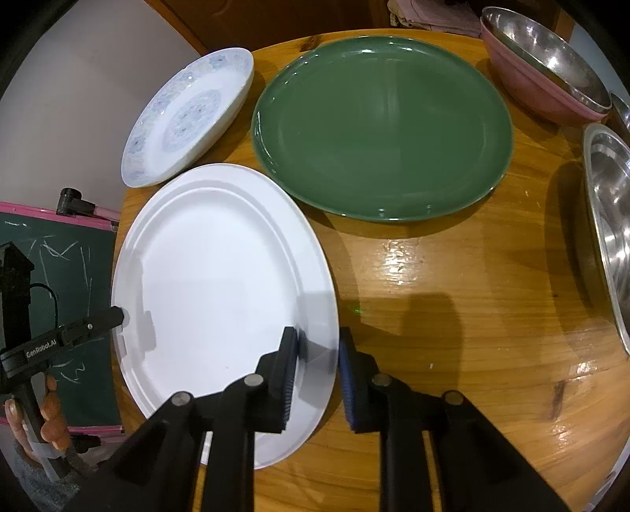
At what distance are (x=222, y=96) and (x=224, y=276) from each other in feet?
0.60

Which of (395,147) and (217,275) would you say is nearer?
(395,147)

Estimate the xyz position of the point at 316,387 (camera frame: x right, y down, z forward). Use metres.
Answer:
(0.001, 0.059, 0.113)

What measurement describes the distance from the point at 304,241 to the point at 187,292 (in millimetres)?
104

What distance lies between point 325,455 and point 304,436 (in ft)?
0.11

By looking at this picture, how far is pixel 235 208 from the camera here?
0.15 m

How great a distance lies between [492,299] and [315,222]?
116 millimetres

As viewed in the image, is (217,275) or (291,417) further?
(217,275)

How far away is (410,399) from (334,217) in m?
0.11

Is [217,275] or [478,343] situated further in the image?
[217,275]

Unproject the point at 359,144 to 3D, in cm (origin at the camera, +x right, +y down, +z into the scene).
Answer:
(2.8, -8.1, 13.6)

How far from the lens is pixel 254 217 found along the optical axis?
0.14m

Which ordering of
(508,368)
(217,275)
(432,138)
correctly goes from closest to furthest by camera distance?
(508,368), (432,138), (217,275)

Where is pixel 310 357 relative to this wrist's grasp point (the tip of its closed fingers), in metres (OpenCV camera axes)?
(-0.004, 0.007, -0.013)

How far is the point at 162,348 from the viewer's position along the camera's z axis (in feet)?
0.55

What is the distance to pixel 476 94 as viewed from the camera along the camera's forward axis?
0.336 feet

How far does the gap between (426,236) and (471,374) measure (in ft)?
0.28

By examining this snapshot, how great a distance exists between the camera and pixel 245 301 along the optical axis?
0.477 ft

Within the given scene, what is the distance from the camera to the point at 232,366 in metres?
0.14

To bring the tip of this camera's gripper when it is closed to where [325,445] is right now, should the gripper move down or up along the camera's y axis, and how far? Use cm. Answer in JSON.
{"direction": "down", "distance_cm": 7.6}

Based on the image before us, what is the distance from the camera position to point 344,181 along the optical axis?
0.441 feet

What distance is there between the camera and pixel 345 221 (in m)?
0.14

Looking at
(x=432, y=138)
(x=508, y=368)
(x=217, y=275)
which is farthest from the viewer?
(x=217, y=275)

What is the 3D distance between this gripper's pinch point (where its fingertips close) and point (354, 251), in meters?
0.05

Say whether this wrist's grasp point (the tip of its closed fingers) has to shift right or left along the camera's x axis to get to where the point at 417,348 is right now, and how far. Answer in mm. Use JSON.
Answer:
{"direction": "right", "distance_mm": 55}

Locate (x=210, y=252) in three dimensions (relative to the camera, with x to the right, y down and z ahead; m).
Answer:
(-0.074, -0.013, 0.158)

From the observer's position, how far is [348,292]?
134mm
